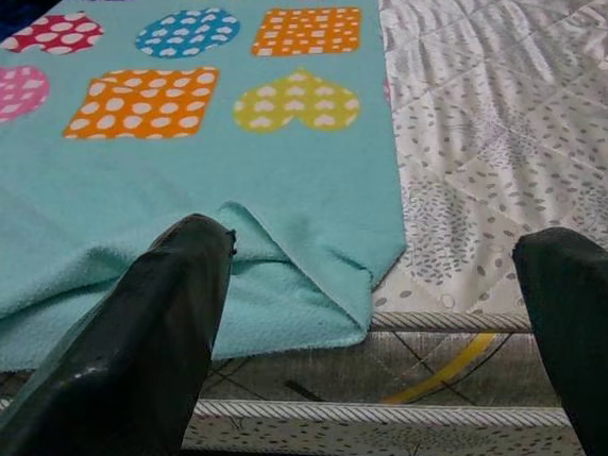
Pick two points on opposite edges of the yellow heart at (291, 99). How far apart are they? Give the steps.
True span ≈ 12.8 cm
Opposite edges: (236, 101), (357, 98)
Span in the image = √((357 - 236)² + (101 - 98)²) = 121 px
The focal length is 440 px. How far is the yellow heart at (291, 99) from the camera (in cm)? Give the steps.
Distance = focal length × true span / span in the image = 440 × 12.8 / 121 = 46.5 cm
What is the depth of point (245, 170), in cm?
38.2
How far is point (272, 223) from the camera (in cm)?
32.6
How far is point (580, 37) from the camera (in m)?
0.55
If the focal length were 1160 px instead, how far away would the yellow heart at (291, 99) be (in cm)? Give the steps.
Distance = focal length × true span / span in the image = 1160 × 12.8 / 121 = 122.7 cm
